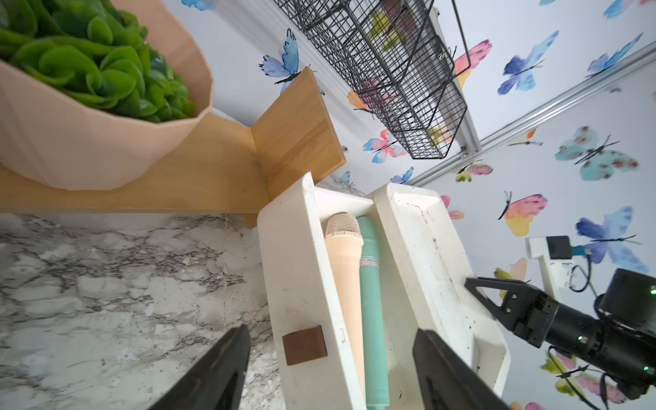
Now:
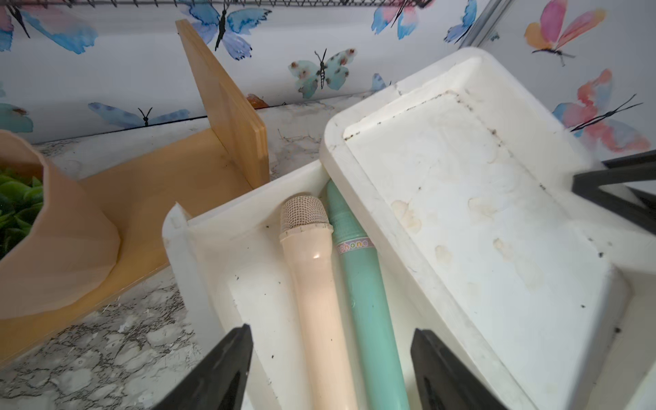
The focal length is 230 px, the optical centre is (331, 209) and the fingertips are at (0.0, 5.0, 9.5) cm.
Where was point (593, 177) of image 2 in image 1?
[474, 280]
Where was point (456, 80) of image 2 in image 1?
[426, 204]
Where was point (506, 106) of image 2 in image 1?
[444, 230]
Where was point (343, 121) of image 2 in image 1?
[394, 187]
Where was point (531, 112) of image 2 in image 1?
[455, 238]
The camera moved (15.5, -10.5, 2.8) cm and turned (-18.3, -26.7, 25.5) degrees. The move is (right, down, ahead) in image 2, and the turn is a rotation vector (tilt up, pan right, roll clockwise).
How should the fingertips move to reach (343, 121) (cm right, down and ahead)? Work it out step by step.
Same point in image 1: (394, 187)
Lens distortion: small
With the camera's turn undone = (394, 187) rotated by (18.3, 26.7, -25.5) degrees = (508, 21)
Disparity in x = 508 - 343 = 165 px
Pixels from centre = 508 - 331 = 177 px
Depth = (focal length × move right - pixels from centre × move ahead) / disparity = (230 × 15.5 - 177 × 2.8) / 165 = (3565 - 495.6) / 165 = 3069.4 / 165 = 18.6 cm
Right of the camera ≈ 1.0 cm
Down from the camera ≈ -6.6 cm
Offset = (right, down, depth) - fingertips = (1.0, -6.6, 18.6) - (0.0, 5.0, 9.5) = (1.0, -11.6, 9.1) cm
Is that point where the fingertips would close? no
